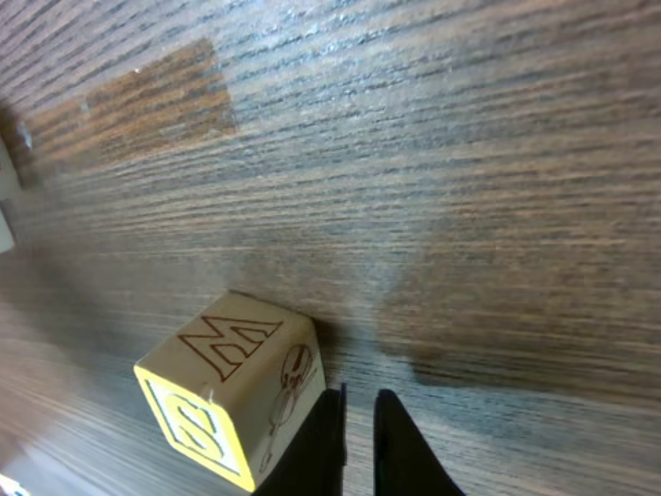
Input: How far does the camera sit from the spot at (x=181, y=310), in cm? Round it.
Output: 14 cm
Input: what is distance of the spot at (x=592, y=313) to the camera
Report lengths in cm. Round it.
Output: 7 cm
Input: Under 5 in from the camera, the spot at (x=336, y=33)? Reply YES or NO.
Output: YES
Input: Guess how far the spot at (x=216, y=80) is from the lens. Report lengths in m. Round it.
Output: 0.09 m
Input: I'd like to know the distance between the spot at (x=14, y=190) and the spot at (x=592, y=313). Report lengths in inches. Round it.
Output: 7 in
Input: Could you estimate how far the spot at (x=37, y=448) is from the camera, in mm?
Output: 429 mm
